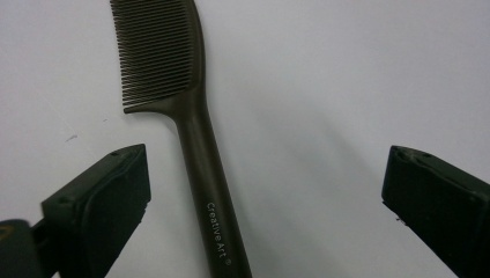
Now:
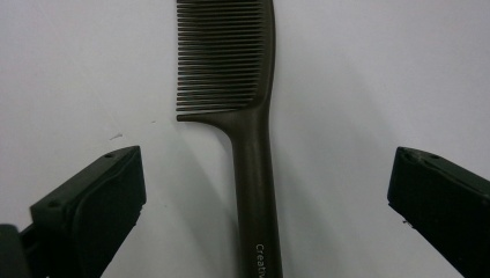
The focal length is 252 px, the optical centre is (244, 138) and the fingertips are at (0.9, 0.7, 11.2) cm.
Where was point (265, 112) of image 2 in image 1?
[201, 93]
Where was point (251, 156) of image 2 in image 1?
[192, 130]
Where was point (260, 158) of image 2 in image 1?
[202, 131]
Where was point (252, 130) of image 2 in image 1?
[191, 108]
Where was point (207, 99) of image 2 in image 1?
[149, 89]
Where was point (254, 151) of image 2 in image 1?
[194, 124]
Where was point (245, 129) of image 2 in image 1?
[185, 108]
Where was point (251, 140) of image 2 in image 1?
[190, 116]
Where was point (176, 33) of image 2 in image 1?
[115, 35]
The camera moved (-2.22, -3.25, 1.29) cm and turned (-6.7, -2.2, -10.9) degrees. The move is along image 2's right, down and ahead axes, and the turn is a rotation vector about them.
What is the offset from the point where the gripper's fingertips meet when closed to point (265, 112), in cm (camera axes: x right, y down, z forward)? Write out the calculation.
Match in image 1: (201, 93)
Lens distortion: small
With the camera's turn undone = (201, 93) rotated by (6.7, 2.2, 10.9) degrees = (222, 56)
Disparity in y = 56 − 112 = -56 px
Pixels from centre = 56 − 138 = -82 px
Depth = (focal length × move down − pixels from centre × move ahead) ÷ disparity = (252 × (-3.25) − (-82) × 1.29) ÷ (-56) = (-819 − (-105.78)) ÷ (-56) = -713.22 ÷ (-56) = 12.7 cm
Right of the camera = (x − centre x) × depth ÷ focal length = (265 − 244) × 12.7 ÷ 252 = 1.1 cm
Down from the camera = (y − centre y) × depth ÷ focal length = (112 − 138) × 12.7 ÷ 252 = -1.3 cm
From the fingertips = (right, down, depth) − fingertips = (1.1, -1.3, 12.7) − (0.9, 0.7, 11.2) = (0.2, -2.0, 1.5) cm
Between the fingers? no
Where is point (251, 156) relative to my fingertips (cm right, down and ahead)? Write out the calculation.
Match in image 1: (192, 130)
Lens distortion: small
With the camera's turn undone = (192, 130) rotated by (6.7, 2.2, 10.9) degrees = (207, 92)
Disparity in y = 92 − 156 = -64 px
Pixels from centre = 92 − 138 = -46 px
Depth = (focal length × move down − pixels from centre × move ahead) ÷ disparity = (252 × (-3.25) − (-46) × 1.29) ÷ (-64) = (-819 − (-59.34)) ÷ (-64) = -759.66 ÷ (-64) = 11.9 cm
Right of the camera = (x − centre x) × depth ÷ focal length = (251 − 244) × 11.9 ÷ 252 = 0.3 cm
Down from the camera = (y − centre y) × depth ÷ focal length = (156 − 138) × 11.9 ÷ 252 = 0.9 cm
From the fingertips = (right, down, depth) − fingertips = (0.3, 0.9, 11.9) − (0.9, 0.7, 11.2) = (-0.6, 0.2, 0.7) cm
Between the fingers? maybe
